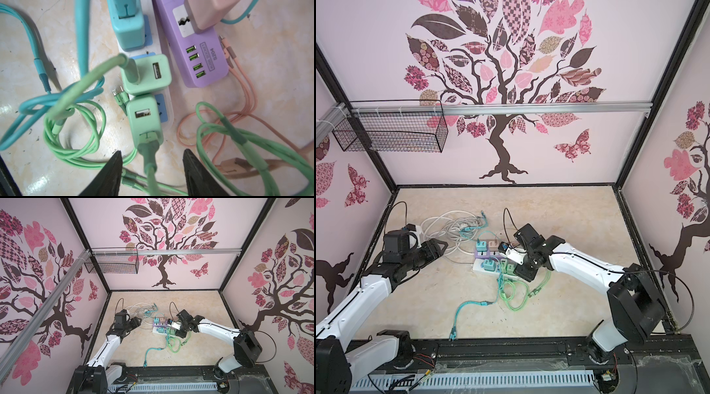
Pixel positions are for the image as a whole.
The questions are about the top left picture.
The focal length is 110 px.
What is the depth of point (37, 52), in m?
0.149
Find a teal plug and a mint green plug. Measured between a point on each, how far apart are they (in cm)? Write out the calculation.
Teal plug: at (127, 28), depth ~ 8.8 cm
Mint green plug: at (144, 115), depth ~ 9.3 cm
Offset in the image plane ~ 6.7 cm
Depth offset = 9.3 - 8.8 = 0.5 cm
Total distance = sqrt(offset in the image plane**2 + depth offset**2) = sqrt(6.7**2 + 0.5**2) = 6.7 cm
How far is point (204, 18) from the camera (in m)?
0.106
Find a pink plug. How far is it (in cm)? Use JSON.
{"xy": [207, 13], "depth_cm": 10.0}
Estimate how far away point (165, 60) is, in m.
0.089
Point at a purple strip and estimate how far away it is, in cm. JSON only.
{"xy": [195, 59], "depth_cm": 13.4}
